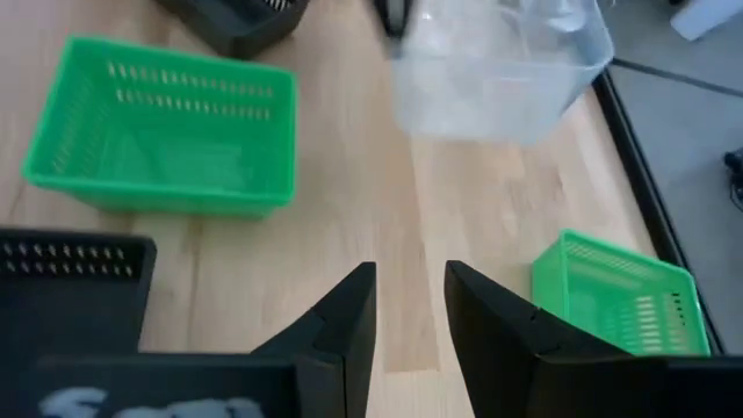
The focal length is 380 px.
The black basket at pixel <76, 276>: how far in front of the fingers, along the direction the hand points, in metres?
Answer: Around 0.11m to go.
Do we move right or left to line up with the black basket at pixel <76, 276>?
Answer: Hmm, left.
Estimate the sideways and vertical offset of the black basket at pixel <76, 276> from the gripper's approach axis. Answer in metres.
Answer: You'd move 0.20m left and 0.07m down.
